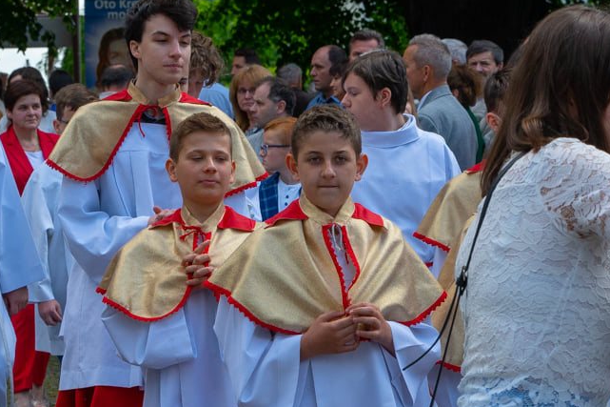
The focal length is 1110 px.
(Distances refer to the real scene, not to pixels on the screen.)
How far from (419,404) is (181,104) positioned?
6.08ft

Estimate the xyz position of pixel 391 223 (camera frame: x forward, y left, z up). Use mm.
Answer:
(4423, -345, -80)

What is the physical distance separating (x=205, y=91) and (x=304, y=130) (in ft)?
17.0

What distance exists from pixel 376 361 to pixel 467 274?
1.54 metres

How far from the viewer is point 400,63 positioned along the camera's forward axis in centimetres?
577

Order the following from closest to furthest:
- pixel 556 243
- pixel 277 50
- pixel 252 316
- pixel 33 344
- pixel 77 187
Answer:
pixel 556 243 < pixel 252 316 < pixel 77 187 < pixel 33 344 < pixel 277 50

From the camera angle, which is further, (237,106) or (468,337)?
(237,106)

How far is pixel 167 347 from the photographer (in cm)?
456

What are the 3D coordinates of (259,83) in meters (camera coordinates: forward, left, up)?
(8.30, 0.34, 0.90)

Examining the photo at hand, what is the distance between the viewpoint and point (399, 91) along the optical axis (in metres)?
5.70

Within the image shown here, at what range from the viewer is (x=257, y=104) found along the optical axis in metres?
8.09

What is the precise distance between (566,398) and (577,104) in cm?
66

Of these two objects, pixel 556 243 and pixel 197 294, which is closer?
pixel 556 243

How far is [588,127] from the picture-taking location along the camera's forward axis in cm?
250

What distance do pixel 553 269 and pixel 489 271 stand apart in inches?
6.3

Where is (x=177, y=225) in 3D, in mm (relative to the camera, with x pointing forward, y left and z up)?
(4789, 551, -95)

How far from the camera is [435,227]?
4.92 m

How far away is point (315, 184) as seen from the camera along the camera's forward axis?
4.27 m

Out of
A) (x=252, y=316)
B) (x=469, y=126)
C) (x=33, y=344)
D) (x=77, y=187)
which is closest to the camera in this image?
(x=252, y=316)

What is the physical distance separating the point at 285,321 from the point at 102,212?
1.46 metres

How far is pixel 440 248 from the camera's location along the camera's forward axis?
4.96 metres

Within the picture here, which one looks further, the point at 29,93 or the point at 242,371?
the point at 29,93

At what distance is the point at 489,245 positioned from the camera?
2560mm
